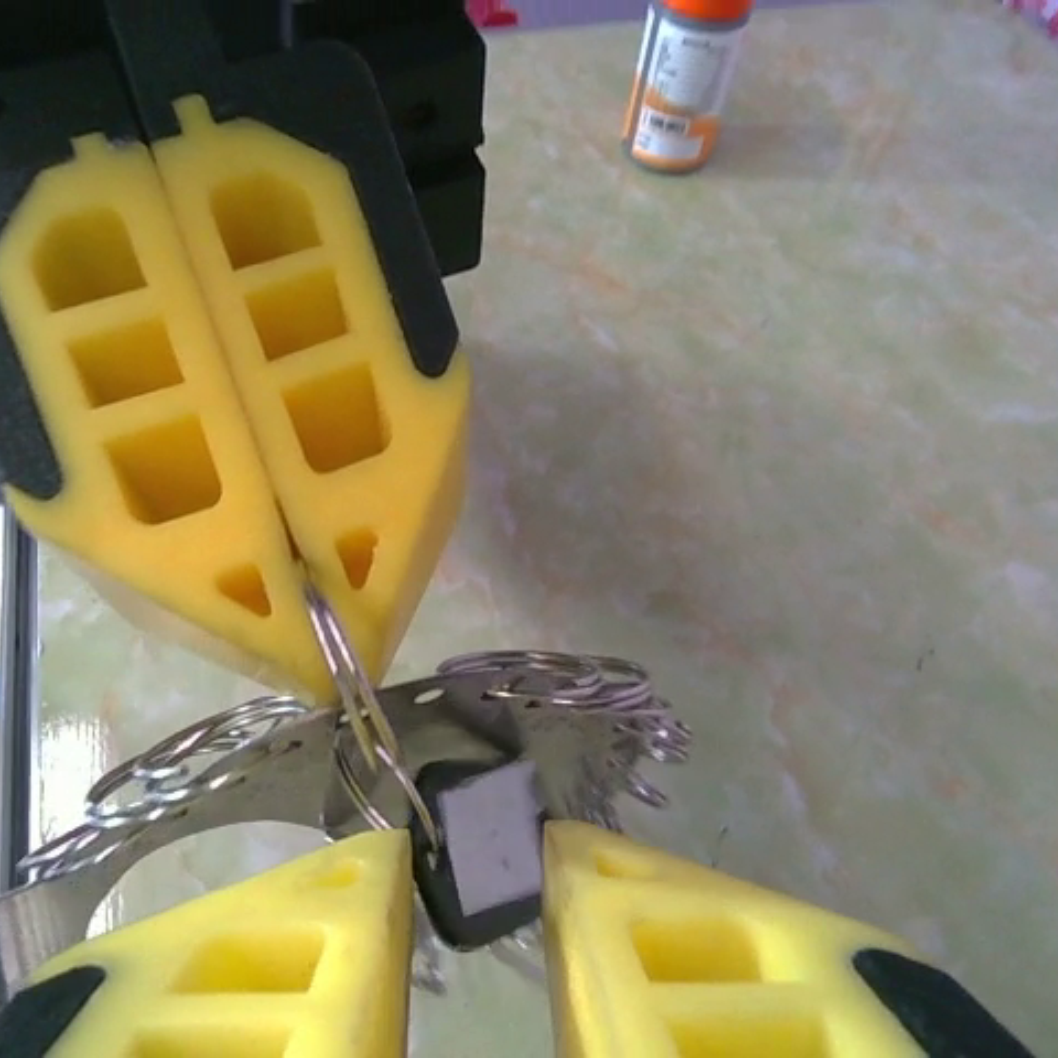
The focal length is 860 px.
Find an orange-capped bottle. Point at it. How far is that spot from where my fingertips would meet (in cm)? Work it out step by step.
Where the fingertips would meet: at (478, 866), depth ≈ 9.3 cm
Orange-capped bottle: at (688, 49), depth ≈ 44.8 cm
Ahead = object depth - fingertip depth = 44.8 - 9.3 = 35.5 cm
Right of the fingertips ≈ 11.7 cm
Down from the fingertips ≈ -29.0 cm
Distance = √(ahead² + right² + down²) = √(35.5² + 11.7² + (-29.0)²) = 47.3 cm
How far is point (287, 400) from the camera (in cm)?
9.4
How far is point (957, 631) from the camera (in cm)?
34.4
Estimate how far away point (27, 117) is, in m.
0.096
